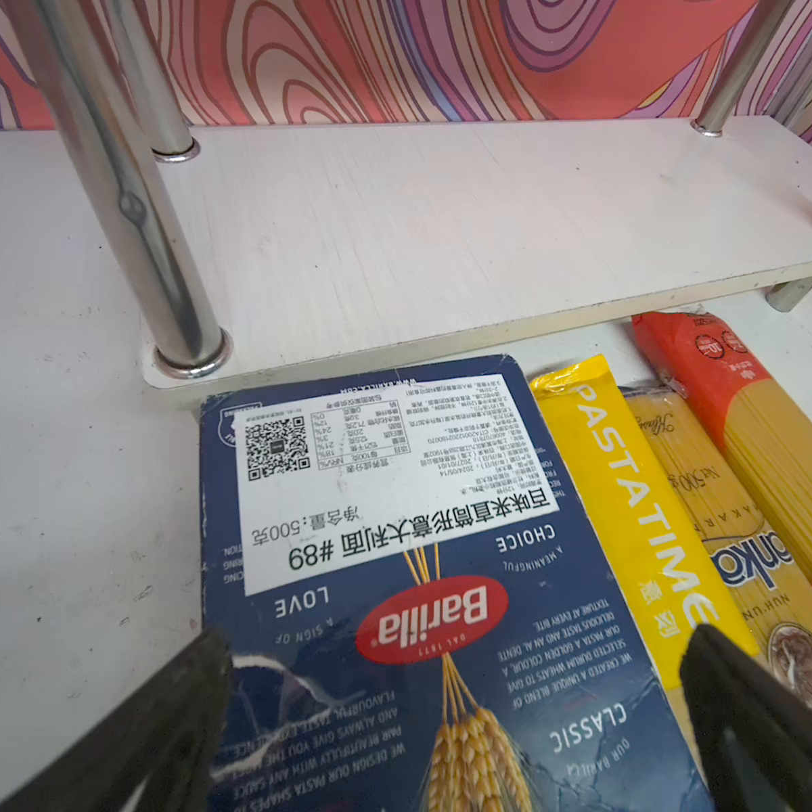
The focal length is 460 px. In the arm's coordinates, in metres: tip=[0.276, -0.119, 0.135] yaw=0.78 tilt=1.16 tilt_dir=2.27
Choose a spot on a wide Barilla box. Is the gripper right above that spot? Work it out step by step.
Wide Barilla box: pixel (412, 599)
Going straight down, the gripper lands at: (421, 698)
Offset right in the picture ≈ -0.004 m
Offset up in the picture ≈ 0.025 m
Picture right, in the arm's axes = (cos(yaw), sin(yaw)) = (cos(0.78), sin(0.78)) = (0.711, 0.703)
Picture up, in the arm's axes = (-sin(yaw), cos(yaw)) = (-0.703, 0.711)
Move = offset right * picture right + offset up * picture up = -0.004 * (0.711, 0.703) + 0.025 * (-0.703, 0.711) = (-0.020, 0.015) m
New position = tip + move = (0.276, -0.119) + (-0.020, 0.015) = (0.256, -0.104) m
Length of the move = sqrt((-0.020)^2 + 0.015^2) = 0.025 m
Lined up (within 0.02 m)? 0.025 >= 0.02, so no
